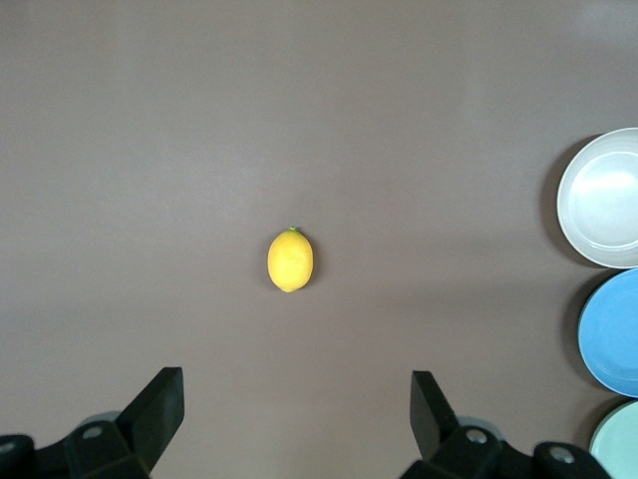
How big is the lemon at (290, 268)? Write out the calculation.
Physical size ≈ 9.1 cm
Edges: (290, 228), (290, 291)
Size in pixels = 291 - 228 = 63 px
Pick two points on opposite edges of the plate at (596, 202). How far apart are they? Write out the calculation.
Physical size ≈ 17.4 cm
Edges: (597, 138), (597, 262)
Size in pixels = 262 - 138 = 124 px
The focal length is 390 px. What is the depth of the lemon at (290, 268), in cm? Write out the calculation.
Distance from the camera = focal length * physical size / size in pixels = 390 * 9.1 / 63 = 56.3 cm
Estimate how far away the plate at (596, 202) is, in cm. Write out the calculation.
Distance from the camera = focal length * physical size / size in pixels = 390 * 17.4 / 124 = 54.7 cm
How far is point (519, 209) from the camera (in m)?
0.562
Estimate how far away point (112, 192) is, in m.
0.587
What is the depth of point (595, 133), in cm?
54.7
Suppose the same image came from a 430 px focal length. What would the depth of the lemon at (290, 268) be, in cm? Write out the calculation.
Distance from the camera = focal length * physical size / size in pixels = 430 * 9.1 / 63 = 62.1 cm
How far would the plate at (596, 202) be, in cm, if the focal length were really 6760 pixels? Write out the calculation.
Distance from the camera = focal length * physical size / size in pixels = 6760 * 17.4 / 124 = 948.6 cm
